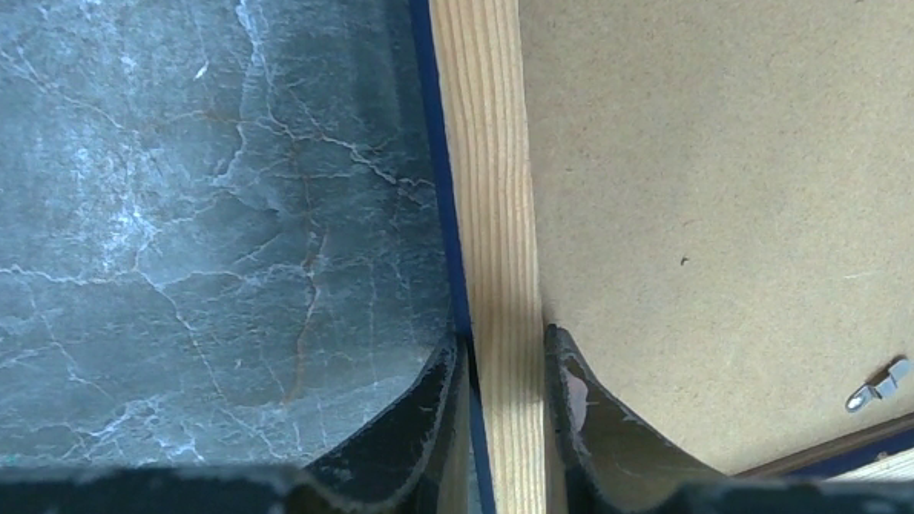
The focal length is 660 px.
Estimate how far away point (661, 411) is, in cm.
17.8
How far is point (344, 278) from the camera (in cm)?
14.0
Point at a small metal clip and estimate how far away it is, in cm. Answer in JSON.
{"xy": [882, 384], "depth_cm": 20.1}
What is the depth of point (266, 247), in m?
0.132
